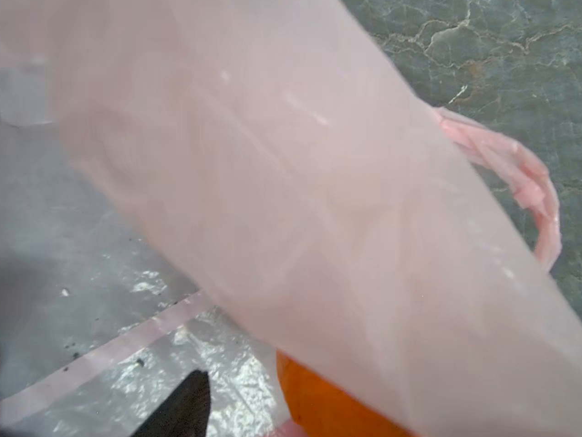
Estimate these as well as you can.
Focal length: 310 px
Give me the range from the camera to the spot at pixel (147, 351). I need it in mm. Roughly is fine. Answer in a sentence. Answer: From the lens, the spot at pixel (147, 351) is about 138 mm away.
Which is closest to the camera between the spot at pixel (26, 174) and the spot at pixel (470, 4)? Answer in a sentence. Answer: In the depth comparison of the spot at pixel (26, 174) and the spot at pixel (470, 4), the closer one is the spot at pixel (26, 174).
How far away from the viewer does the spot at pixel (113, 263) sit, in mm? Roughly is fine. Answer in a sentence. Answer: In this image, the depth of the spot at pixel (113, 263) is roughly 138 mm.
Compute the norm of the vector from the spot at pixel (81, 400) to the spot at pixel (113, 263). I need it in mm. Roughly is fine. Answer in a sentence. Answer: Measured in 3D, the distance from the spot at pixel (81, 400) to the spot at pixel (113, 263) is 51 mm.
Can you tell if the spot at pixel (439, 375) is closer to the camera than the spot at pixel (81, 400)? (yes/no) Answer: No
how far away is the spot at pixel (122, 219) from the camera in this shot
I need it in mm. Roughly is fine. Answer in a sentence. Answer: The depth of the spot at pixel (122, 219) is 140 mm.
